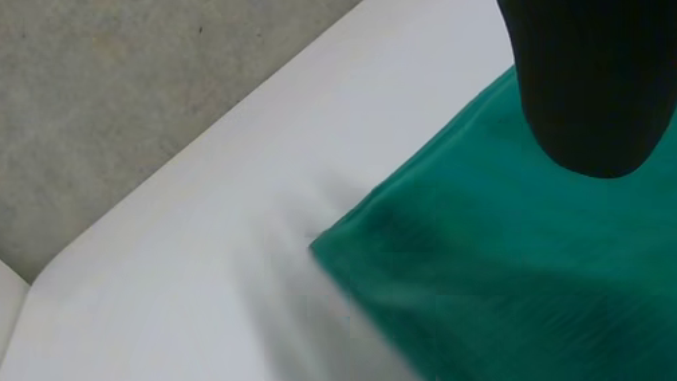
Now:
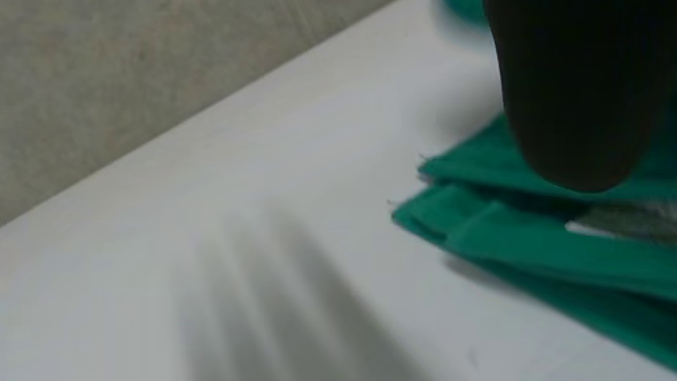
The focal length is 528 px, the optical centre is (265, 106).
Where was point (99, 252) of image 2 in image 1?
[202, 226]
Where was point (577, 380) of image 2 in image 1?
out of view
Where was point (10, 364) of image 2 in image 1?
[138, 348]
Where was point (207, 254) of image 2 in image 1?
[325, 202]
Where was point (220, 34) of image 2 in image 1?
out of view
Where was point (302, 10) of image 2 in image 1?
out of view
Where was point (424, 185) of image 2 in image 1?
hidden
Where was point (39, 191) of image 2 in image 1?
[122, 184]
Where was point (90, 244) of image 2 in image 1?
[190, 221]
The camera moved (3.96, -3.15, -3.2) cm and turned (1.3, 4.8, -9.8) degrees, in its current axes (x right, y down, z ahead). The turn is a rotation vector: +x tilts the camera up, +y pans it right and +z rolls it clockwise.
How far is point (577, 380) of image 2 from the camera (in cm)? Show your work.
In image 1: out of view, so can't triangulate
Depth: about 18.1 cm
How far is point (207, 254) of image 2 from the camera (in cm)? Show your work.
In image 1: (325, 202)
Lens distortion: small
Without the rotation = (325, 202) rotated by (-1.3, -4.8, 9.8) degrees = (263, 219)
Disparity in x = 263 - 207 = 56 px
Pixels from centre = 263 - 265 = -2 px
Depth = (focal length * move right - pixels from centre * move ahead) / disparity = (528 * 3.96 - (-2) * (-3.2)) / 56 = (2090.88 - 6.4) / 56 = 2084.48 / 56 = 37.2 cm
